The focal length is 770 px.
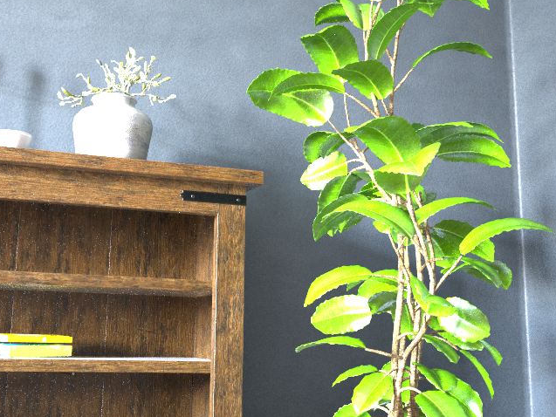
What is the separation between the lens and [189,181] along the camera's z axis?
2.25 meters

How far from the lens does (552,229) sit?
309 cm

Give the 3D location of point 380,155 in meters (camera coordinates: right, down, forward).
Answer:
(0.27, -0.14, 2.10)

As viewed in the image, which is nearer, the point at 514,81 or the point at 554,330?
the point at 554,330

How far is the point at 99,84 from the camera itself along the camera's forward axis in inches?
103

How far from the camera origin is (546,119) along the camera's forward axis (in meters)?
3.15

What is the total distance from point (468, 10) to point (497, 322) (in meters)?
1.30

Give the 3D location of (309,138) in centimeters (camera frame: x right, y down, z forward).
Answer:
(11, -24, 268)

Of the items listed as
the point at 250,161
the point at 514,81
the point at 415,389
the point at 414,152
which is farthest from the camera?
the point at 514,81

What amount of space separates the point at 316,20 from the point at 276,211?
73 cm

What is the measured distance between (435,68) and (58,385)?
6.30 ft

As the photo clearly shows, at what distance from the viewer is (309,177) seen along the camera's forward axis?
2.49 metres

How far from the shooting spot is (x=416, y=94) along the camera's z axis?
314 centimetres

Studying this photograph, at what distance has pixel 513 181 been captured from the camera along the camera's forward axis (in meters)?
3.27

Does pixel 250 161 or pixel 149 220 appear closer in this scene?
pixel 149 220

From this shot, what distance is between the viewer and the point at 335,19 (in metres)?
2.45

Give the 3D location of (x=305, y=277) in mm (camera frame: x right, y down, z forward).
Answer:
(99, 251, 2829)

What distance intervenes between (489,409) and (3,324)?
6.04ft

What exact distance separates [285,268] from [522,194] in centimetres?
110

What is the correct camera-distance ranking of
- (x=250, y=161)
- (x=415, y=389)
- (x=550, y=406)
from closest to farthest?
(x=415, y=389)
(x=250, y=161)
(x=550, y=406)

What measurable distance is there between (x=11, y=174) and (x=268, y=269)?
3.42ft

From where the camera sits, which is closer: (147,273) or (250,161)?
(147,273)

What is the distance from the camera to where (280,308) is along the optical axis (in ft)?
9.10
